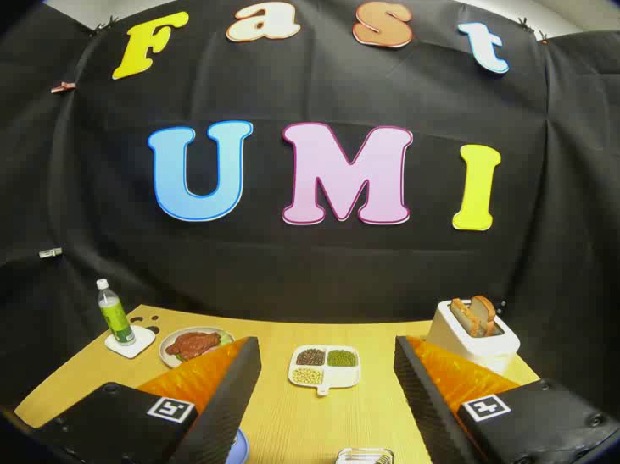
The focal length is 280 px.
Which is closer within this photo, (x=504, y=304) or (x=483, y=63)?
(x=483, y=63)

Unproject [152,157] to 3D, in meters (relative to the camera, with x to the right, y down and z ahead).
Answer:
(-0.501, -0.268, 0.747)

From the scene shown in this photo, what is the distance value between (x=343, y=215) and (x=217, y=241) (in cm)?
38.2

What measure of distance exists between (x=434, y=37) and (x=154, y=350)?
141.3cm

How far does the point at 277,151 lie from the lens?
74.5 centimetres

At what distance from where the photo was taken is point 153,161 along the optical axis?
750mm

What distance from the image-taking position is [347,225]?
785mm

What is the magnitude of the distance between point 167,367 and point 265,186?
0.61m

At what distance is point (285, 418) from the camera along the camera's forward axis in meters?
0.40

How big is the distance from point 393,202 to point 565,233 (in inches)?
27.95

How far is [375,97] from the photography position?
2.339 feet

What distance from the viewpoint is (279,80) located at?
2.307 ft

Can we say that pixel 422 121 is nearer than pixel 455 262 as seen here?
Yes

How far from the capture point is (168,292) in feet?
2.77

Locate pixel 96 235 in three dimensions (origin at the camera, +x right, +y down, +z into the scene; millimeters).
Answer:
(-796, 14, 807)

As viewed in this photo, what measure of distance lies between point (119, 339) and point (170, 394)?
2.366ft

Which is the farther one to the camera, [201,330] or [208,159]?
[208,159]

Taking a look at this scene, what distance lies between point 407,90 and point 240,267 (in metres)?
0.80

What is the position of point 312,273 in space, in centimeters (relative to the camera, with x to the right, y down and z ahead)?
(0.6, 14.2, 81.5)

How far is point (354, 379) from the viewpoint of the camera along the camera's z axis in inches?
19.64

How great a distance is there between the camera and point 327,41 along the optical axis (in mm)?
676
